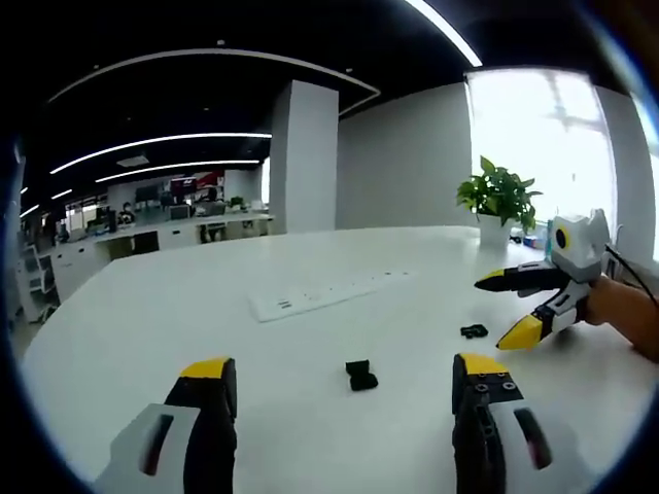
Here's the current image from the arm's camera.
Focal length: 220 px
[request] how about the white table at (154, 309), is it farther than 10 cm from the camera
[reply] yes
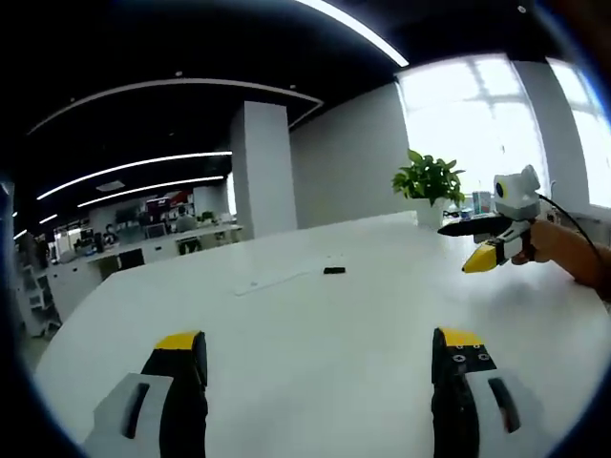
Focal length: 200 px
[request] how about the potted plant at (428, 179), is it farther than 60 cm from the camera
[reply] yes
